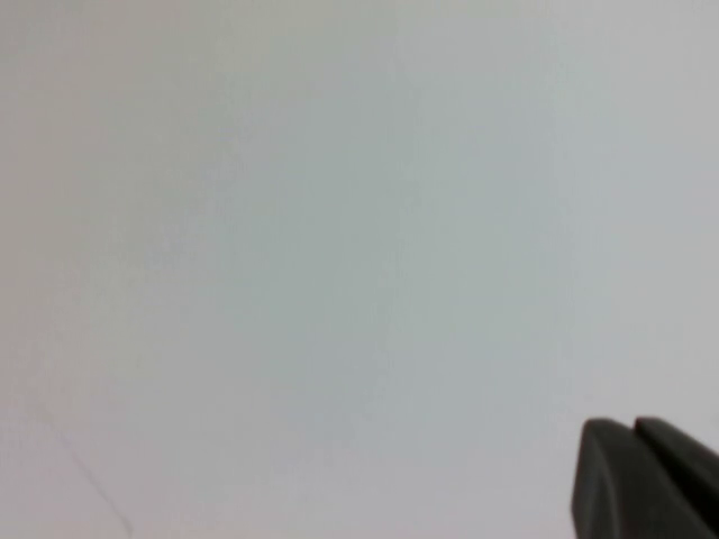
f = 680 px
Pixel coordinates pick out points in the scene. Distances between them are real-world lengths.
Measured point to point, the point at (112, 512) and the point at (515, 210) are 0.42 m apart.
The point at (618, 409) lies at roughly 0.58 m from the camera.
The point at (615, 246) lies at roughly 0.58 m from the camera.
